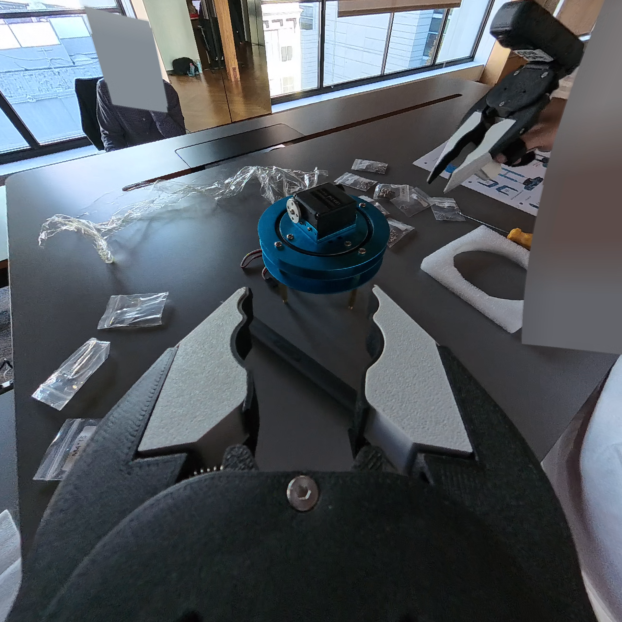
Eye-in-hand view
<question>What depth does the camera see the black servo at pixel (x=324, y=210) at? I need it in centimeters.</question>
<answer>20.8 cm</answer>
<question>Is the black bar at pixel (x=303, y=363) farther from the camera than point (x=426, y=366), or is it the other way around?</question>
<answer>the black bar at pixel (x=303, y=363)</answer>
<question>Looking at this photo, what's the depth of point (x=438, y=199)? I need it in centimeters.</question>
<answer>40.2 cm</answer>
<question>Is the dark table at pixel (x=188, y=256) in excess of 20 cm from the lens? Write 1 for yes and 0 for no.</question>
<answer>1</answer>
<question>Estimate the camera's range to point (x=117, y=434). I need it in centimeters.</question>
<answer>6.4 cm</answer>
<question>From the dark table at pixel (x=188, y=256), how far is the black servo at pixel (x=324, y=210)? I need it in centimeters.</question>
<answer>20.2 cm</answer>
